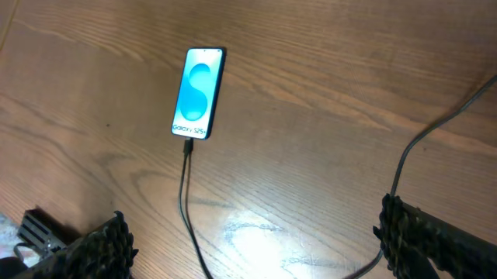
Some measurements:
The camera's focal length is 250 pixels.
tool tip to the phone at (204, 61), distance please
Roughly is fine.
About 38 cm
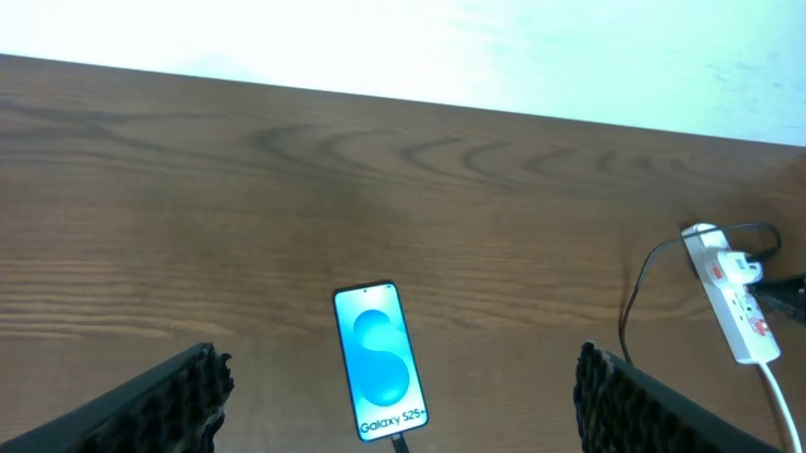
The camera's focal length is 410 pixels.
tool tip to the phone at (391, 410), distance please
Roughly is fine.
About 36 cm
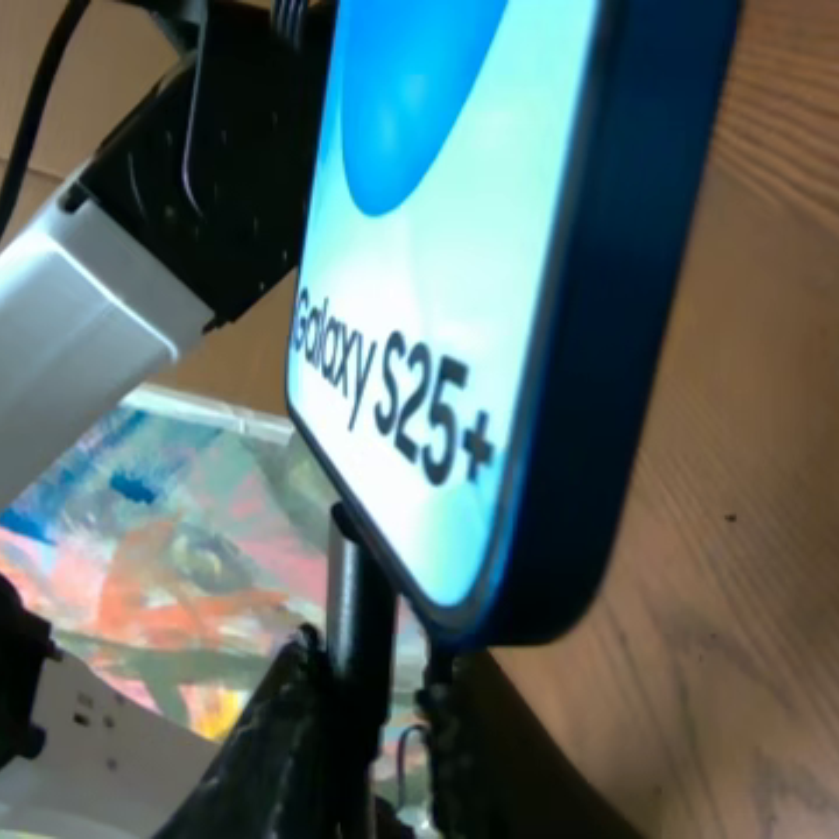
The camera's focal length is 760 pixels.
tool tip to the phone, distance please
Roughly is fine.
About 7 cm
